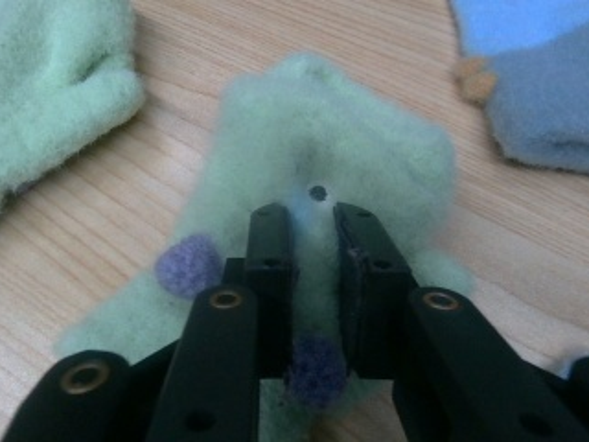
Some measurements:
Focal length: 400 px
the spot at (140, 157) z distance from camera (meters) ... 0.132
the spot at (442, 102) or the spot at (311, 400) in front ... spot at (311, 400)
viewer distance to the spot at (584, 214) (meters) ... 0.128
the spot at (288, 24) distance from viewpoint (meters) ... 0.160
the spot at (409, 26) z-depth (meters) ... 0.160
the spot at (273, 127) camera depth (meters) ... 0.090
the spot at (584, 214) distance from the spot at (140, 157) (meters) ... 0.142
